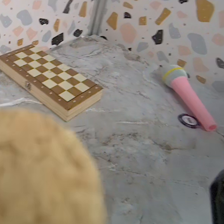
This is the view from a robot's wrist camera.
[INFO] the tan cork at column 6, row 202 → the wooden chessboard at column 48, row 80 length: 52.6 cm
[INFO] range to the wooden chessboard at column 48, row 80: 57.1 cm
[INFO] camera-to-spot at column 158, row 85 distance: 73.8 cm
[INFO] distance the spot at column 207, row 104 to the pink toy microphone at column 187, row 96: 7.7 cm
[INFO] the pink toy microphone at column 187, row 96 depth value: 68.1 cm
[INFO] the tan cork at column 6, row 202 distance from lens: 6.5 cm
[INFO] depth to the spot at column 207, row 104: 73.5 cm
